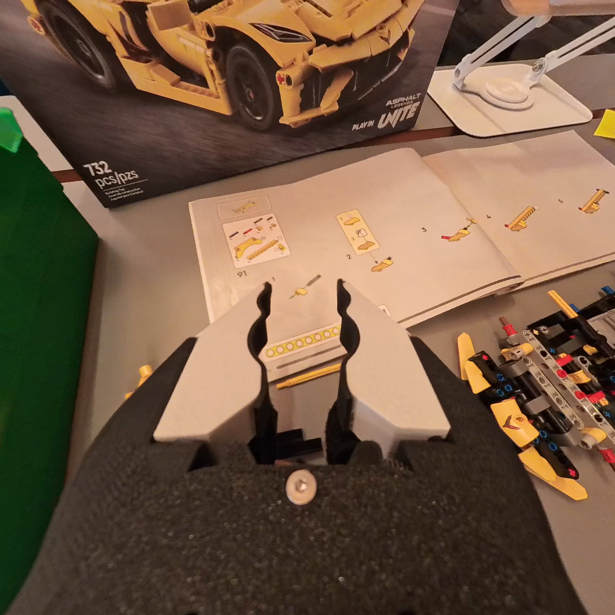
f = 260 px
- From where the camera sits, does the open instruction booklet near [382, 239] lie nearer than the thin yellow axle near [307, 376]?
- No
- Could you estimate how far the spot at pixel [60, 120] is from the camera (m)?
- About 0.192 meters
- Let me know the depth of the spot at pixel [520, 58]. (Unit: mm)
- About 1709 millimeters
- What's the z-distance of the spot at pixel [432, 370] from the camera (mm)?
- About 80 millimeters
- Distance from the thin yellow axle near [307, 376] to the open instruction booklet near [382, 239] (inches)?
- About 5.9 inches
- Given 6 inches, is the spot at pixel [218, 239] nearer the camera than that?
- No
